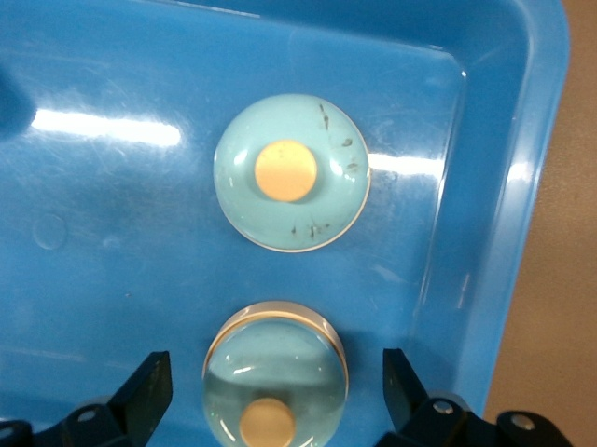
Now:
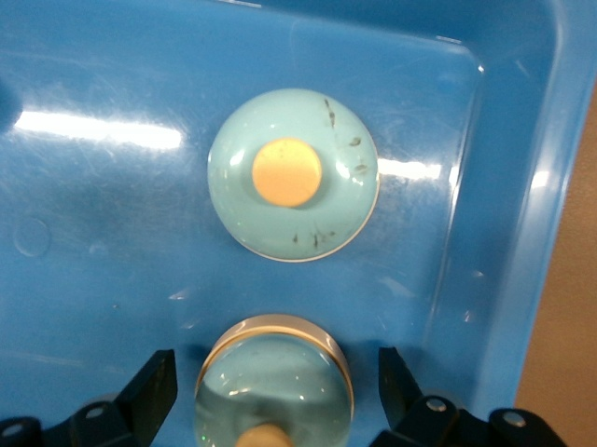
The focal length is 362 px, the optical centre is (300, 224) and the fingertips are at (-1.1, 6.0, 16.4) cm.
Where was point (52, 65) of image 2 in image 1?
[67, 72]
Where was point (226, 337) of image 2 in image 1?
[231, 322]
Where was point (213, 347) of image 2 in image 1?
[219, 331]
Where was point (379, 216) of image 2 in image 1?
[371, 210]
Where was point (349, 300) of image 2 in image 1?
[344, 287]
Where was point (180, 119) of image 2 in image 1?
[187, 121]
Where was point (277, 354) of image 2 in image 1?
[278, 336]
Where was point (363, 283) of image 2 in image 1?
[356, 271]
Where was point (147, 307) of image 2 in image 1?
[157, 296]
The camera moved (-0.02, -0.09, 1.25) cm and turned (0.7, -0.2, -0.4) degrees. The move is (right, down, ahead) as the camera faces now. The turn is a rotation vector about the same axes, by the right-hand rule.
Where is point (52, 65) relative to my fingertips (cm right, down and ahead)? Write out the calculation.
Same point in image 1: (67, 72)
Lens distortion: small
With the camera's turn undone = (67, 72) rotated by (-0.7, 0.2, 0.4) degrees = (71, 76)
Disparity in x = 71 - 52 = 19 px
Pixels from centre = 71 - 300 = -229 px
Depth = (focal length * move right - pixels from centre * move ahead) / disparity = (362 * (-0.02) - (-229) * 1.25) / 19 = (-7.24 - (-286.25)) / 19 = 279.01 / 19 = 14.7 cm
Right of the camera ~ -10.2 cm
Down from the camera ~ -6.6 cm
Offset = (right, down, depth) - fingertips = (-10.2, -6.6, 14.7) - (-1.1, 6.0, 16.4) = (-9.1, -12.6, -1.7) cm
Would the fingertips close on that exact spot? no
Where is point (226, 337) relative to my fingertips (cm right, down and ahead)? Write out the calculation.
Same point in image 1: (231, 322)
Lens distortion: small
With the camera's turn undone = (231, 322) rotated by (-0.7, 0.2, 0.4) degrees = (231, 326)
Disparity in y = 326 - 337 = -11 px
Pixels from centre = 326 - 224 = 102 px
Depth = (focal length * move down - pixels from centre * move ahead) / disparity = (362 * (-0.09) - 102 * 1.25) / (-11) = (-32.58 - 127.5) / (-11) = -160.08 / (-11) = 14.6 cm
Right of the camera = (x - centre x) * depth / focal length = (226 - 300) * 14.6 / 362 = -3.0 cm
Down from the camera = (y - centre y) * depth / focal length = (337 - 224) * 14.6 / 362 = 4.6 cm
Offset = (right, down, depth) - fingertips = (-3.0, 4.6, 14.6) - (-1.1, 6.0, 16.4) = (-1.9, -1.4, -1.8) cm
Would the fingertips close on that exact spot? maybe
